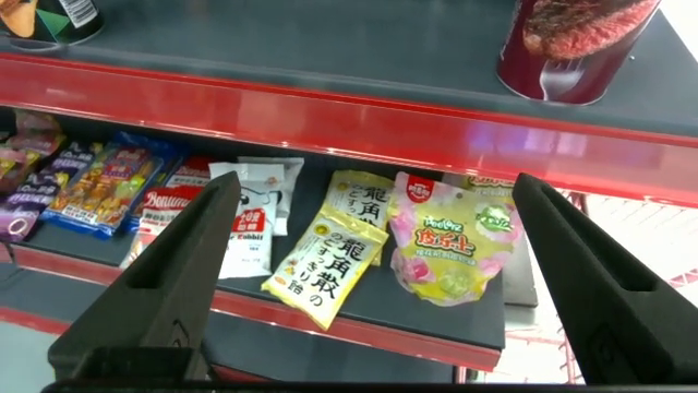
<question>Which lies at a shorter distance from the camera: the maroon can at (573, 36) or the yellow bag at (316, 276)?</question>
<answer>the maroon can</answer>
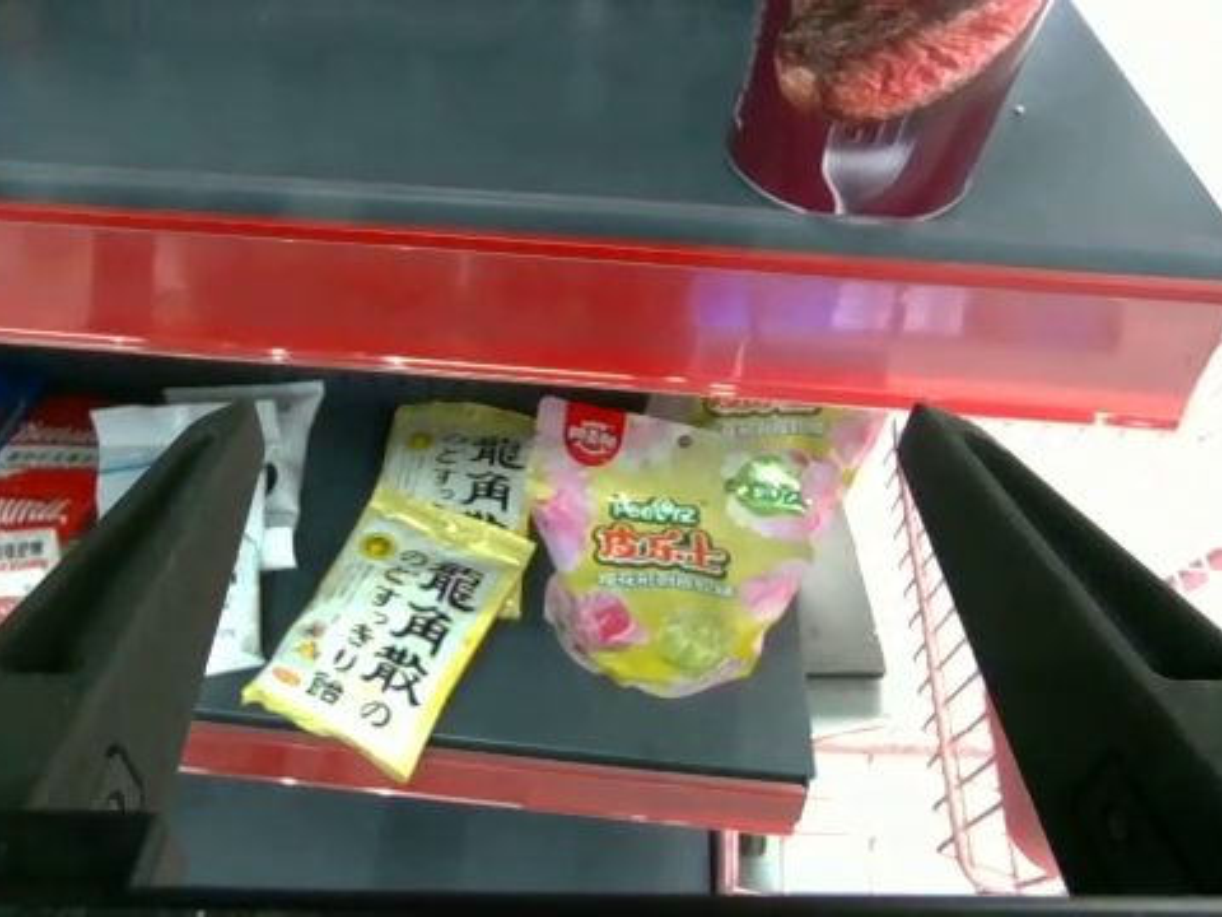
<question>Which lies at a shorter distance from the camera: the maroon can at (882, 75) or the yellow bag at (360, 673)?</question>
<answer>the maroon can</answer>
